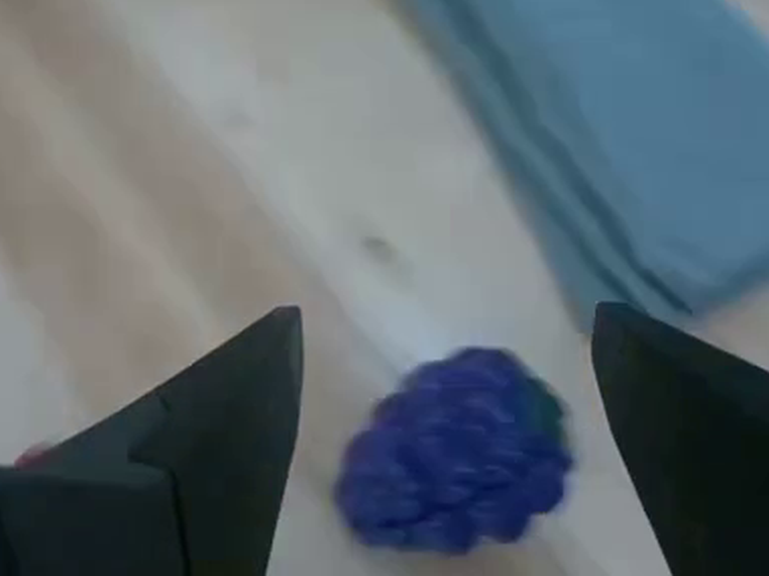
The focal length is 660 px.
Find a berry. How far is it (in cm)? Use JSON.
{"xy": [453, 451], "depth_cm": 15.7}
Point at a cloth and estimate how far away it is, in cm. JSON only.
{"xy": [628, 132], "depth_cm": 23.3}
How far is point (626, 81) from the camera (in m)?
0.242
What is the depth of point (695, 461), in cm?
7.6
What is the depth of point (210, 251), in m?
0.224
